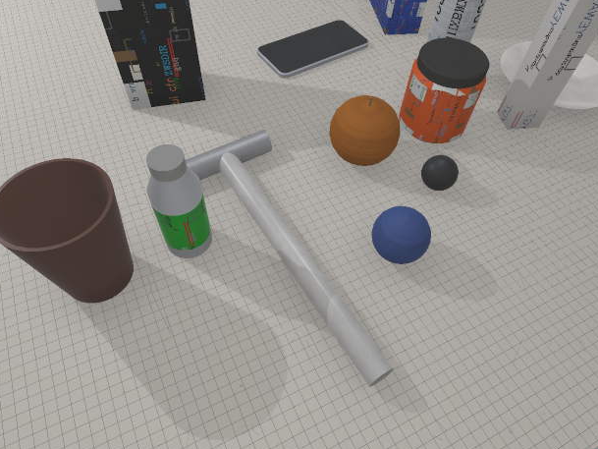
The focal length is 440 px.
> Depth to the ball near (439,172), please.
~18.7 inches.
> For this image, determine the depth of the bottle near (178,202).
~14.7 inches.
> What distance is the hammer near (293,251) from the camera at?
~16.5 inches.
> Depth-wise, the spot at (84,207) or the spot at (388,117): which comes first?
The spot at (84,207).
> I want to know how far the spot at (388,117) is from the hammer near (293,251).
~7.1 inches.
> Depth estimate for the spot at (100,76), please.
~23.7 inches.
> Measure how far the spot at (21,295) and the ball near (439,172) are from each other.
~17.0 inches.
